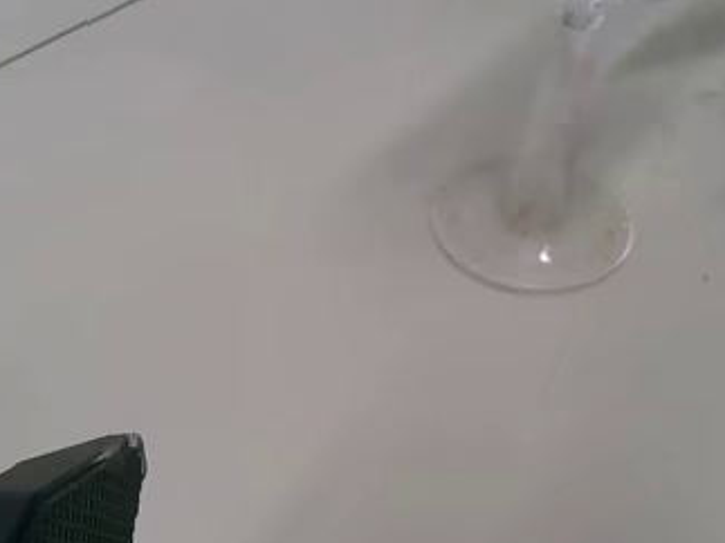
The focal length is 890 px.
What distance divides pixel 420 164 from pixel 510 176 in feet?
0.10

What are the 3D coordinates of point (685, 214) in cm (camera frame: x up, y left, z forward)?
(1.9, -10.6, 29.3)

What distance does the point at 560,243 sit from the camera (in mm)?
283

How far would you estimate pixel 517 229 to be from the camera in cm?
28.8

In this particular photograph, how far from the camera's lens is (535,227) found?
0.29 metres

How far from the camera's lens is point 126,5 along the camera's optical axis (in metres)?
0.38

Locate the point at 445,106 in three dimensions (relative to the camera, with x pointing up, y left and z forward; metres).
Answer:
(0.060, -0.030, 0.332)

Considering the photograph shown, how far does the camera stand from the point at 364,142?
0.32 meters

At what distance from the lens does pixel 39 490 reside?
7.6cm

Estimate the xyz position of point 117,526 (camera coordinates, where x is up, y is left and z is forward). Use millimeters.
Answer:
(-27, 26, 92)

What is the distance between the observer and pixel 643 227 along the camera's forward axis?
11.39 inches

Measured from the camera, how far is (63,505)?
0.08 metres

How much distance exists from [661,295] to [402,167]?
97mm

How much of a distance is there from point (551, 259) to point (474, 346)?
43 millimetres

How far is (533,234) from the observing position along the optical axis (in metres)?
0.29
